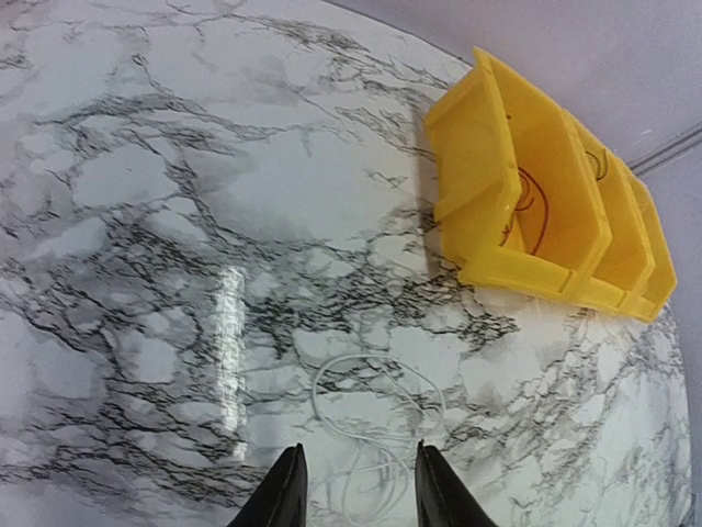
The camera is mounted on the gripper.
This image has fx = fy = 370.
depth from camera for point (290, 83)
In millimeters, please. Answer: About 243 millimeters.
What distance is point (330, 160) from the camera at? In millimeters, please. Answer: About 236 millimeters.
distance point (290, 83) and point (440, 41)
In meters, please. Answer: About 0.265 meters.
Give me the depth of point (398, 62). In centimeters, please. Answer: About 31.8 centimeters.
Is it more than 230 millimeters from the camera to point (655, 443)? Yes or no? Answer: Yes.
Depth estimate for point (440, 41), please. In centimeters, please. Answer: About 39.6 centimeters.
